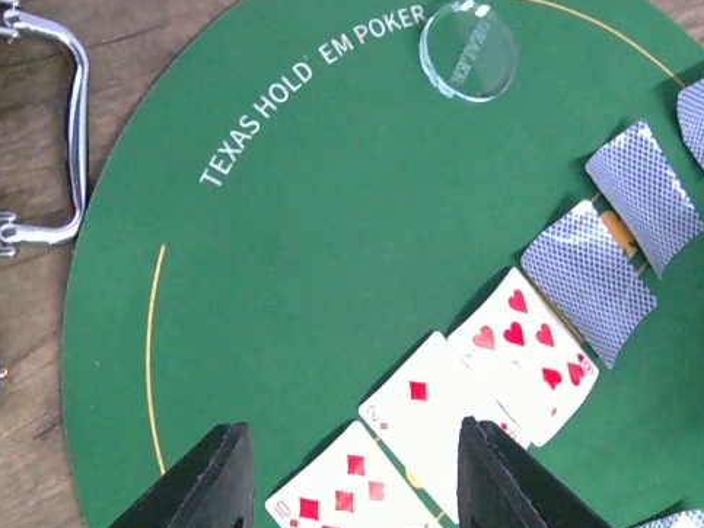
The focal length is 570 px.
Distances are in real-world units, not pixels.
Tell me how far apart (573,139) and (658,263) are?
9.5 cm

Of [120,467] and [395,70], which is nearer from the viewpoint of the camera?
[120,467]

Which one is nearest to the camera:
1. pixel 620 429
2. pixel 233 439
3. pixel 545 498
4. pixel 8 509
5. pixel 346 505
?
pixel 545 498

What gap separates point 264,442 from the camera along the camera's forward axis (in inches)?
11.06

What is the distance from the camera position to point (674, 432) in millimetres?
355

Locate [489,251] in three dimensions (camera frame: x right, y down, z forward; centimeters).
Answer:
(7.8, -0.7, 32.7)

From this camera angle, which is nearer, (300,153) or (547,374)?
(300,153)

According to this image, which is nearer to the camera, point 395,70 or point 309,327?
point 309,327

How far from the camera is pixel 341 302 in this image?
0.299 m

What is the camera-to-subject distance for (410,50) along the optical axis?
12.76 inches

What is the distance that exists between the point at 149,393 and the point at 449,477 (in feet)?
0.527

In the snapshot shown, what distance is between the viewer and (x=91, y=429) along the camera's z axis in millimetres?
259

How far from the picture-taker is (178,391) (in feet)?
0.890

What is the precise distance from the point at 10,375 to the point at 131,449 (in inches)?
2.47

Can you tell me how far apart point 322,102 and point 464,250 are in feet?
0.371

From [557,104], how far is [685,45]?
0.122 m

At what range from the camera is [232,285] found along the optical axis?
11.13 inches

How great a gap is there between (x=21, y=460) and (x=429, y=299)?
0.209 metres

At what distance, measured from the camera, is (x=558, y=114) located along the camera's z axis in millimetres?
351

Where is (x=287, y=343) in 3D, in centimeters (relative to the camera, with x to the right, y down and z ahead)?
(-3.2, 4.0, 28.8)

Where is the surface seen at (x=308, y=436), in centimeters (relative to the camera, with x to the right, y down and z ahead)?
(-2.2, 8.6, 28.7)

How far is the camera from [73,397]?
0.845ft

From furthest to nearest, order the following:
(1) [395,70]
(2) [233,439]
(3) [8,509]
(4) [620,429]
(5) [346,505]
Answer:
1. (4) [620,429]
2. (1) [395,70]
3. (5) [346,505]
4. (3) [8,509]
5. (2) [233,439]
